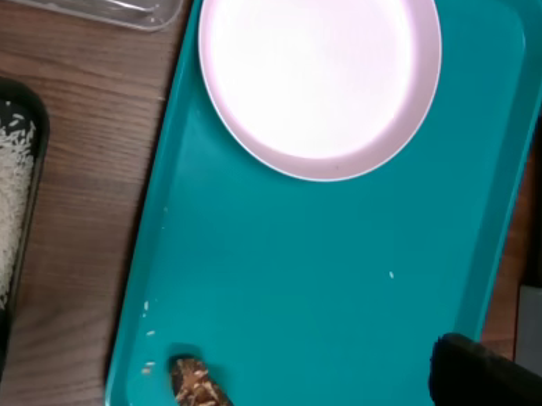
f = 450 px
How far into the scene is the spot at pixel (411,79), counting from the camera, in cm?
35.6 centimeters
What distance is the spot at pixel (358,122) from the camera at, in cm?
34.9 centimeters
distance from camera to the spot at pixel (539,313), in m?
0.431 meters
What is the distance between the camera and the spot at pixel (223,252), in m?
0.326 meters
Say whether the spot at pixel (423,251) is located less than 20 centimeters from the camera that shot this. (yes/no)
no
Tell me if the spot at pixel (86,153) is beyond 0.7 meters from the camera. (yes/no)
no
